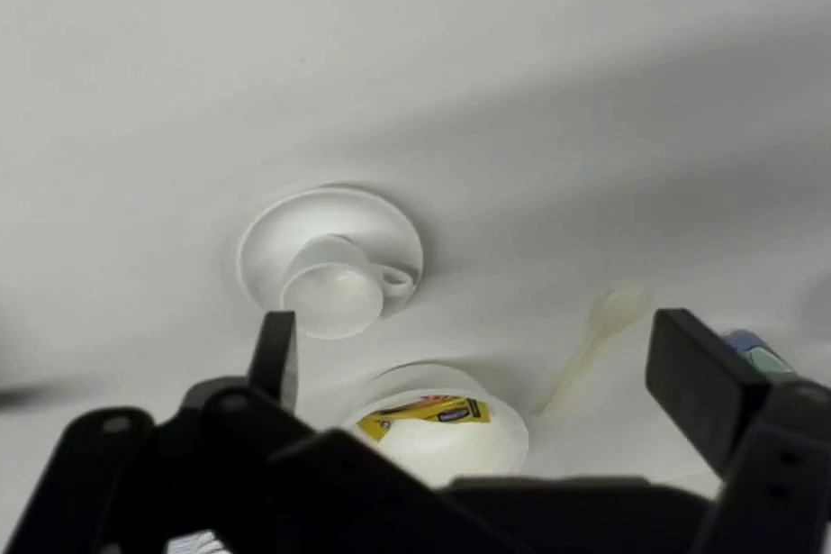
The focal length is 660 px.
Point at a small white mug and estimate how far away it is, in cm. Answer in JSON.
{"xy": [338, 287], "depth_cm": 42.3}
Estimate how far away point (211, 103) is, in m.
0.372
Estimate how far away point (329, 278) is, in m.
0.421
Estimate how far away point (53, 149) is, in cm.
38.5
